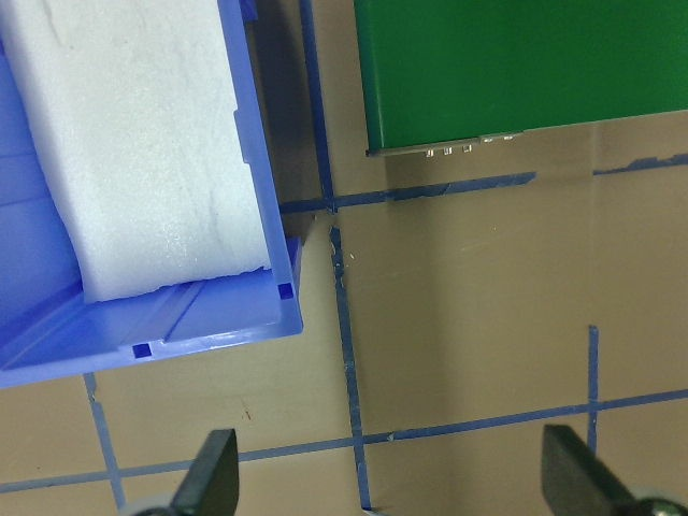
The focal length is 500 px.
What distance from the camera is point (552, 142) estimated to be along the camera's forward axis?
1.416ft

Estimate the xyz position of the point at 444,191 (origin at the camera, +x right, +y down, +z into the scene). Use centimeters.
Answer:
(8.0, -5.9, 43.8)

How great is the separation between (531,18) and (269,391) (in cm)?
38.0

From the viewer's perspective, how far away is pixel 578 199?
0.448 meters

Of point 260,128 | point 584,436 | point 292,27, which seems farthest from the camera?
point 584,436

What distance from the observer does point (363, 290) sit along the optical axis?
458 millimetres

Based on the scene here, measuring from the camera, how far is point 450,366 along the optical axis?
0.486 meters

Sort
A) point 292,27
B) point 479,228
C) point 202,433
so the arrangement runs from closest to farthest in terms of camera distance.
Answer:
point 292,27 < point 479,228 < point 202,433

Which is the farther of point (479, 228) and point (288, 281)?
point (479, 228)

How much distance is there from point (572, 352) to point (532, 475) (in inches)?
5.75

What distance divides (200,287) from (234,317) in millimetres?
85

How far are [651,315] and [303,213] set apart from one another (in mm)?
351

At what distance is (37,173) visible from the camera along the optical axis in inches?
15.10

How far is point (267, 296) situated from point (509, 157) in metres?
0.239

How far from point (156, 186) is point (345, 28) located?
19.4 cm

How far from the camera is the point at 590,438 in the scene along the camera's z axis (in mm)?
522

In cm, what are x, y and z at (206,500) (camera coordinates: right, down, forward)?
(-3.3, 5.5, 11.3)

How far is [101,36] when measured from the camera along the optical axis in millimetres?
365

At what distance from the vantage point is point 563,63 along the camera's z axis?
34.9cm

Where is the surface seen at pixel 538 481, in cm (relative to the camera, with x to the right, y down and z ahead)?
(19.8, 23.6, 53.3)

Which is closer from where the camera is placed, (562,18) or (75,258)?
(562,18)

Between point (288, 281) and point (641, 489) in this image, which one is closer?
point (288, 281)

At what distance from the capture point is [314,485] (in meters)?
0.512
